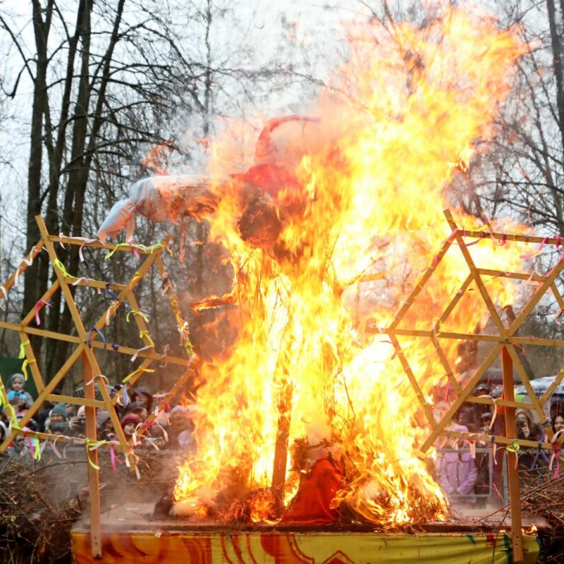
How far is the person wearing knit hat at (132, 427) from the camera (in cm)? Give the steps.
Endpoints: (138, 414), (127, 438)
Actual span ≈ 29.2 cm
Apparent span = √((138 - 127)² + (438 - 414)²) = 26 px
Focal length ≈ 860 px
Depth = focal length · actual span / apparent span = 860 · 29.2 / 26 = 965.8 cm
